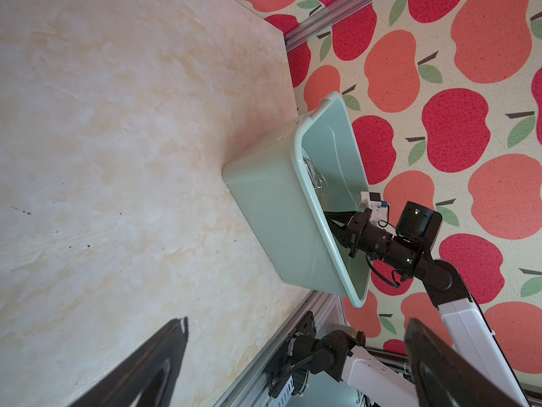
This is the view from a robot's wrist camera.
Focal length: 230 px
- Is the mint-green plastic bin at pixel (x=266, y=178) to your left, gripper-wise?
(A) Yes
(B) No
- A
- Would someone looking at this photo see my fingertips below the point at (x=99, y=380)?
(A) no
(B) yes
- A
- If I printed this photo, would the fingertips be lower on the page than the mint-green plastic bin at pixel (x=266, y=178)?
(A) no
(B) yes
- B
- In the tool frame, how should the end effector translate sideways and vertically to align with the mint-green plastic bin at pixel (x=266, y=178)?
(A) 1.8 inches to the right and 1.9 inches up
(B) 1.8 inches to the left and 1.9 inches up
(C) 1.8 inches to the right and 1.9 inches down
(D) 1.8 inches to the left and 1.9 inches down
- D
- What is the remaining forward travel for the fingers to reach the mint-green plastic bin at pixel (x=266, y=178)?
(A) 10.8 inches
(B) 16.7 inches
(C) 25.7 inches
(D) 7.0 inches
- A
